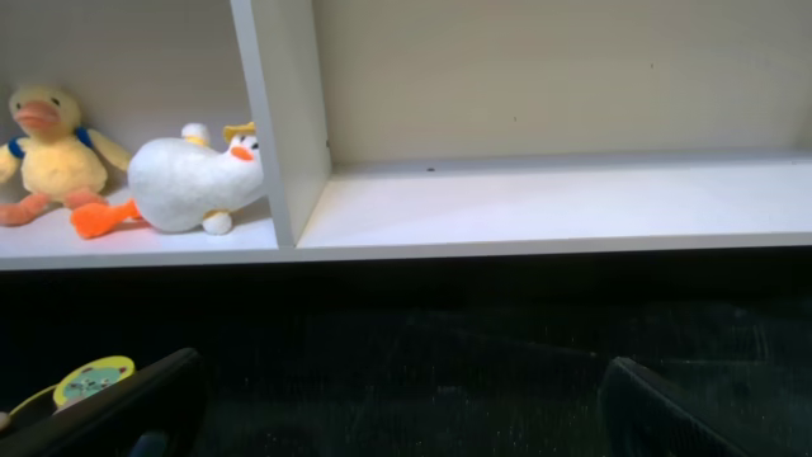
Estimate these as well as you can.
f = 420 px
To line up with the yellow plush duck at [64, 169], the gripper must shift left.
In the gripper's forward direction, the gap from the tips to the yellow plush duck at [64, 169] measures 0.286 m.
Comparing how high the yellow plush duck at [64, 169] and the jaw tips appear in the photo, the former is higher.
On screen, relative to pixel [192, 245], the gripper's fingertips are lower.
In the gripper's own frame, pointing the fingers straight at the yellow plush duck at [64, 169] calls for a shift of 0.321 m to the left and 0.056 m down.
